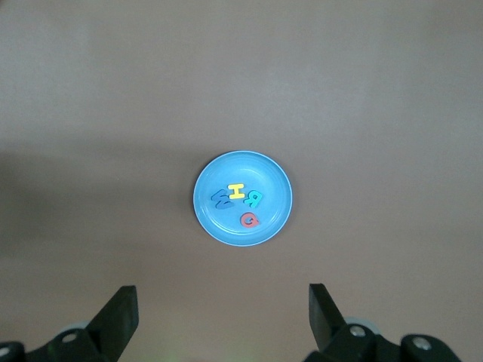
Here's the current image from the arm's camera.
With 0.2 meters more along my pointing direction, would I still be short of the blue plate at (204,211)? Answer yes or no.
yes
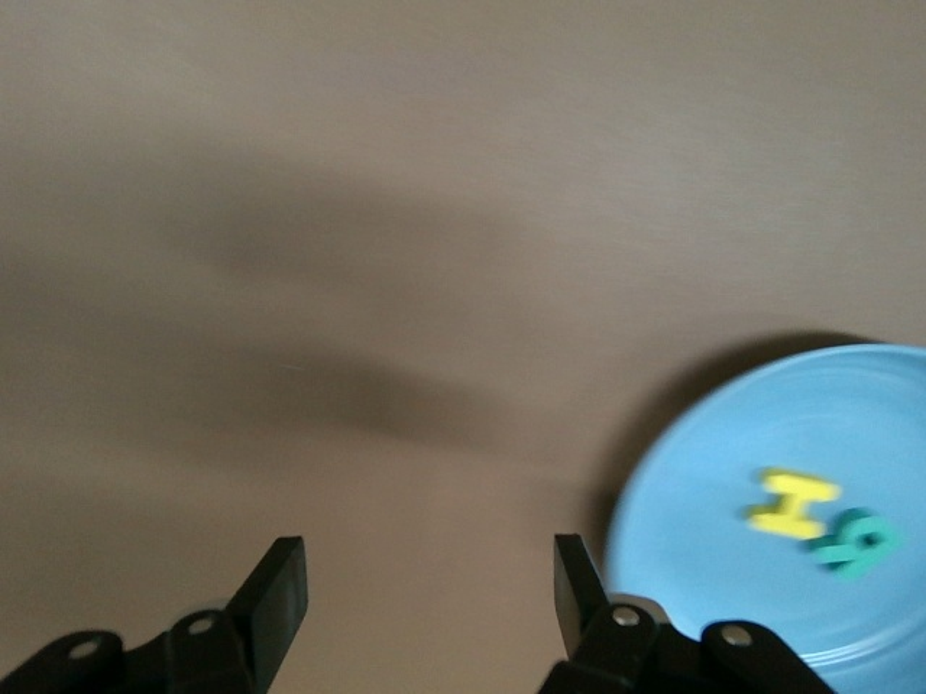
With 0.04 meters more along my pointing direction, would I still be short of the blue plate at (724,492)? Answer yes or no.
yes
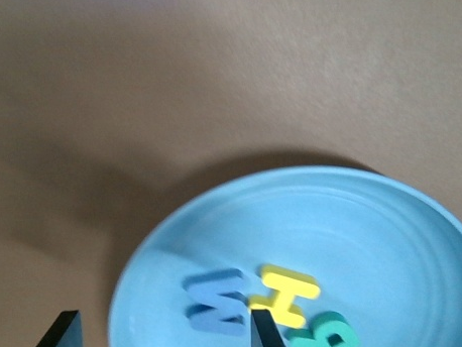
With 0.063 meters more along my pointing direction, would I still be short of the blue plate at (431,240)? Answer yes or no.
no
